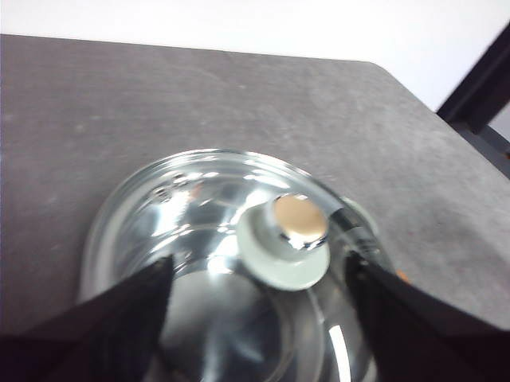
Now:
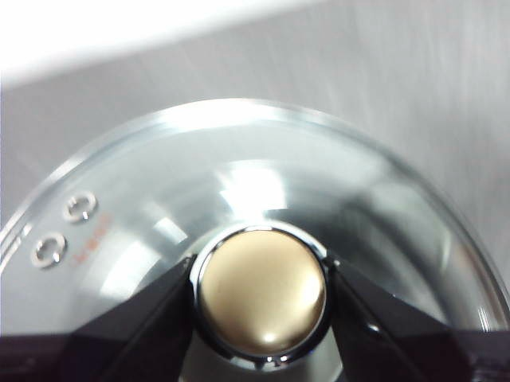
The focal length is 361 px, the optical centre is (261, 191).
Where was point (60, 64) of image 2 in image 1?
[36, 34]
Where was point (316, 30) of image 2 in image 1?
[276, 76]
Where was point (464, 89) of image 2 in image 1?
[380, 150]
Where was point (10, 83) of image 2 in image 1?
out of view
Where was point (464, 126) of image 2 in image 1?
[378, 176]
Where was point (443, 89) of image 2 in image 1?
[365, 146]
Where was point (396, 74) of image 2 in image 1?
[333, 126]
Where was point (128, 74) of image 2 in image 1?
[105, 61]
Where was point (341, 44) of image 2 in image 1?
[294, 92]
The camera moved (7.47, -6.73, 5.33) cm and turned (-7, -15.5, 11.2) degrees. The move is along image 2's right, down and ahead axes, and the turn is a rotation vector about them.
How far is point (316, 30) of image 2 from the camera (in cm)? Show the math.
In image 1: (276, 76)
Lens distortion: small
Corrected for the turn = (276, 76) rotated by (7, 15.5, -11.2) degrees = (350, 8)
Disparity in x = 350 - 316 = 34 px
Pixels from centre = 350 - 261 = 89 px
Depth = (focal length * move right - pixels from centre * move ahead) / disparity = (361 * 7.47 - 89 * 5.33) / 34 = (2696.67 - 474.37) / 34 = 2222.3 / 34 = 65.4 cm
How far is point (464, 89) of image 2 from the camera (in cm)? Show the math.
In image 1: (380, 150)
Lens distortion: small
Corrected for the turn = (380, 150) rotated by (7, 15.5, -11.2) degrees = (490, 58)
Disparity in y = 58 - 89 = -31 px
Pixels from centre = 58 - 191 = -133 px
Depth = (focal length * move down - pixels from centre * move ahead) / disparity = (361 * (-6.73) - (-133) * 5.33) / (-31) = (-2429.53 - (-708.89)) / (-31) = -1720.64 / (-31) = 55.5 cm
